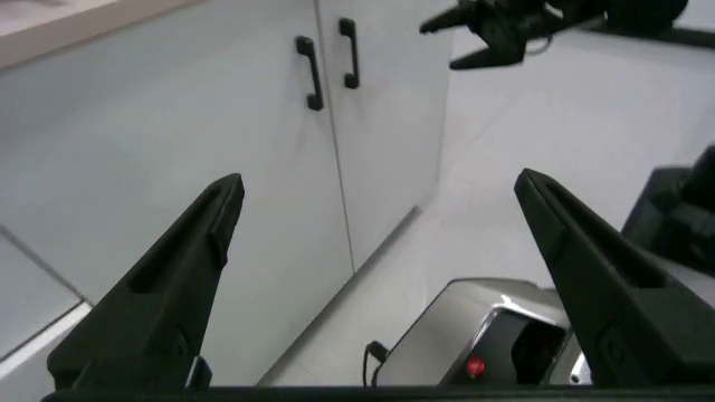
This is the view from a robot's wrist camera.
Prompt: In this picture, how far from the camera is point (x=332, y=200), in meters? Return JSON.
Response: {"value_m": 0.691}

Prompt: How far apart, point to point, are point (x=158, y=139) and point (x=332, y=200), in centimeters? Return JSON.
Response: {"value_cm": 35.4}

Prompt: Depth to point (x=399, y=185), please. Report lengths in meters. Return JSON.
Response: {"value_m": 0.911}

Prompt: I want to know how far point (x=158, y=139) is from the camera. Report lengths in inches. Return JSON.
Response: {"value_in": 15.1}

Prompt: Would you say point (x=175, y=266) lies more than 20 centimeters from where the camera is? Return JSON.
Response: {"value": false}

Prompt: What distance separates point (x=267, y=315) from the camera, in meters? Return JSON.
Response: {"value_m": 0.656}

